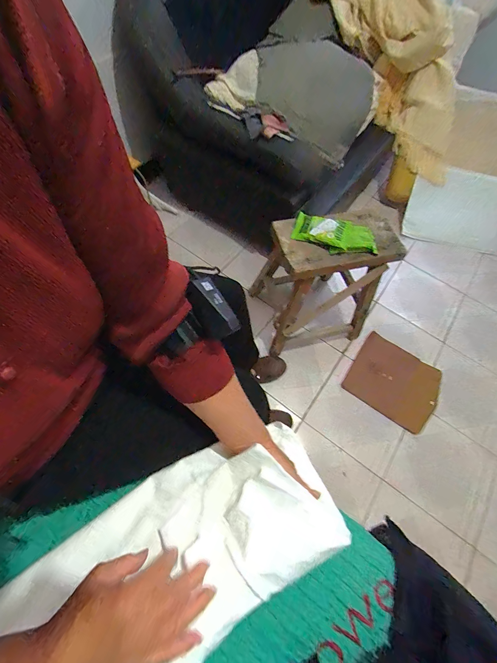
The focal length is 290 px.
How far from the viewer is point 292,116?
1.091 meters

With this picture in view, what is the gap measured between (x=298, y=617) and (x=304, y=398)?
683 mm

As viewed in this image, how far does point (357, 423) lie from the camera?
98.8 cm

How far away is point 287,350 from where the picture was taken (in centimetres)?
108.8

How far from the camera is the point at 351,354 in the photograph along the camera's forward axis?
1109 millimetres

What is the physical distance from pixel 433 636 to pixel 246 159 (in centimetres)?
122.9

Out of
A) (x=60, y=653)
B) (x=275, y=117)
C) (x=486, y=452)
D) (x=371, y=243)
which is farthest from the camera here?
(x=486, y=452)

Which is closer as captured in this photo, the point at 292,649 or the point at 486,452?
the point at 292,649

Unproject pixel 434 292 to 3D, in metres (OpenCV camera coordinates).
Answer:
(0.826, -0.174, 1.272)

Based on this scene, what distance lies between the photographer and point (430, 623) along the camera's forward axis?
0.361 meters

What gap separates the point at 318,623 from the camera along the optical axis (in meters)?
0.360

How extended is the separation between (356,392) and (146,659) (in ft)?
3.009

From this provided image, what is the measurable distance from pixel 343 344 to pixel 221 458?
817mm

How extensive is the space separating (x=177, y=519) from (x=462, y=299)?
1455mm

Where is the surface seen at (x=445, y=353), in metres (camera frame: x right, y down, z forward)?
(0.785, 0.088, 1.144)

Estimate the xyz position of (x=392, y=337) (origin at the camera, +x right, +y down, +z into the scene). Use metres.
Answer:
(0.591, 0.024, 1.175)

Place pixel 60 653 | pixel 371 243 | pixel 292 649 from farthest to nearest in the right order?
pixel 371 243 → pixel 292 649 → pixel 60 653

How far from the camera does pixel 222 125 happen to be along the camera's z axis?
93.8cm

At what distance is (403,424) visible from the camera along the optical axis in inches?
38.88

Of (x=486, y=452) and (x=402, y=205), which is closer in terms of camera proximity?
(x=486, y=452)

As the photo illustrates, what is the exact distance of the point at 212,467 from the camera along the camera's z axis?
0.409 m

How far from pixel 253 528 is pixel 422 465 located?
0.830 m
